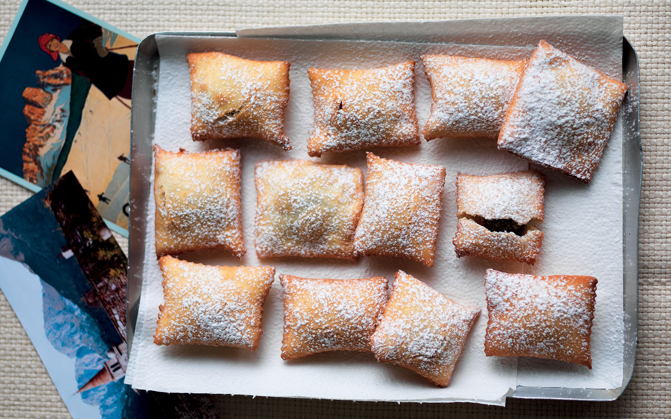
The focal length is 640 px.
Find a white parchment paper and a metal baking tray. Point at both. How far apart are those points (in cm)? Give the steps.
White parchment paper: pixel (455, 277), depth ≈ 42.1 cm
Metal baking tray: pixel (522, 392), depth ≈ 40.5 cm
Difference across the image ≈ 8.2 cm
Depth difference = 42.1 - 40.5 = 1.6 cm
Distance = √(difference across the image² + depth difference²) = √(8.2² + 1.6²) = 8.4 cm
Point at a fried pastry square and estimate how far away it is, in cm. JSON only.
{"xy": [561, 113], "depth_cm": 39.1}
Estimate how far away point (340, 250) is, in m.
0.418
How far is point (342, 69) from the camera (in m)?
0.425
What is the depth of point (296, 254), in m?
0.423
